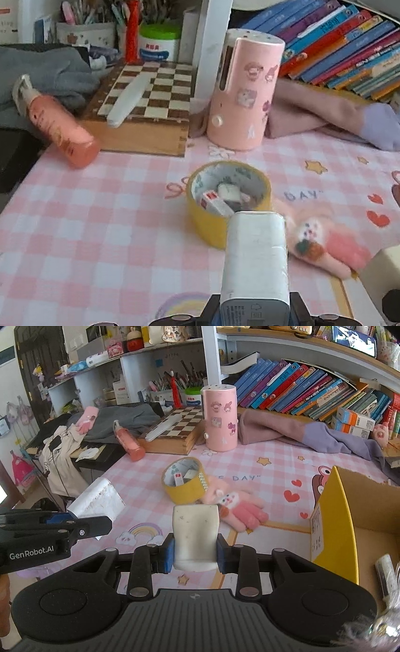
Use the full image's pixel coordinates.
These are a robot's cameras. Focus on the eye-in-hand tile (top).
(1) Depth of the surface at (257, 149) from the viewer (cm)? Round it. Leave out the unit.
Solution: 52
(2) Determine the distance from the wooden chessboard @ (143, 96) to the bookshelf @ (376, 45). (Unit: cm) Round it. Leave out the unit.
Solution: 49
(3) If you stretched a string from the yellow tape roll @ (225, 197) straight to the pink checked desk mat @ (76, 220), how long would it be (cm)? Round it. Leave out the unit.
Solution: 16
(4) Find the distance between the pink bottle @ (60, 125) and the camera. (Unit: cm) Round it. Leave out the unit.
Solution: 42
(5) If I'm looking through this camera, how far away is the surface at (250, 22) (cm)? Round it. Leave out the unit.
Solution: 67
